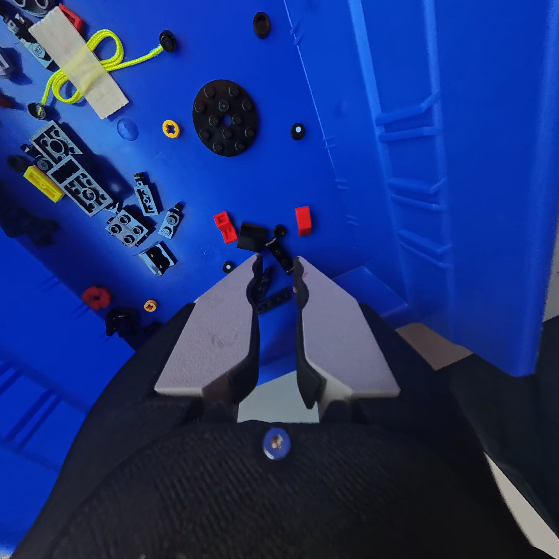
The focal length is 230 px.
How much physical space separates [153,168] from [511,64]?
13.9cm

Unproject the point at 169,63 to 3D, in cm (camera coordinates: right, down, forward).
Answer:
(-5.0, -9.9, 10.7)

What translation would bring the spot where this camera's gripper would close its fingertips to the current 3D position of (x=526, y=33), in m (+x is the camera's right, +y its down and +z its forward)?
(0.044, -0.029, -0.111)

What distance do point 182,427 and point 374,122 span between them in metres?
0.113

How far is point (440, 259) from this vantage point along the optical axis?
8.9cm

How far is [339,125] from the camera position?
0.358ft

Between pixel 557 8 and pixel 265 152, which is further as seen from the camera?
pixel 265 152

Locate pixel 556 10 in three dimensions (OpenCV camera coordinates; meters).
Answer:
(0.044, -0.043, 0.038)

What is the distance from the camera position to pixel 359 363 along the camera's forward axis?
71 mm

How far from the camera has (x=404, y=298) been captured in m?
0.130

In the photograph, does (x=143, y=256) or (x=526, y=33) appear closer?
(x=526, y=33)

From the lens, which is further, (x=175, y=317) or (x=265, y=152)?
(x=265, y=152)

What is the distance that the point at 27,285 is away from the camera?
0.131 m

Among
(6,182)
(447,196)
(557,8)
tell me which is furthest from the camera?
(6,182)

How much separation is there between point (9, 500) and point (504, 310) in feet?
0.669

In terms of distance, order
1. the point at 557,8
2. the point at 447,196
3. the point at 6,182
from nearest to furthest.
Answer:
the point at 557,8 < the point at 447,196 < the point at 6,182

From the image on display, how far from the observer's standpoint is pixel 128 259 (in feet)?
0.484

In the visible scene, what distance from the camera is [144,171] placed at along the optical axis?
12.6cm

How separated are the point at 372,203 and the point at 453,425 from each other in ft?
0.305

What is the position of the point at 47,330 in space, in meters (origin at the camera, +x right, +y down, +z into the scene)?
(-0.130, 0.029, 0.132)

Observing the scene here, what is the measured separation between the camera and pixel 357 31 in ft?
0.240

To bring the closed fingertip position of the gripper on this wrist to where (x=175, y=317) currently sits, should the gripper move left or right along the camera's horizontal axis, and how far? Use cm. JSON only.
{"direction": "left", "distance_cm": 3.9}

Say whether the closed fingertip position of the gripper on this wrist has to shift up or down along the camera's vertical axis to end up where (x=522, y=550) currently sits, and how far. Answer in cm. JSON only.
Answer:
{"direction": "down", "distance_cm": 6.1}

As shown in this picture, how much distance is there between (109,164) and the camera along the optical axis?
12.3 cm

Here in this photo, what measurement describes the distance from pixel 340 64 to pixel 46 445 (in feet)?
0.704

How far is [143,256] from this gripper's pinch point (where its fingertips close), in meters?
0.080

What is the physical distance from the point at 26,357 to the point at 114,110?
5.13 inches
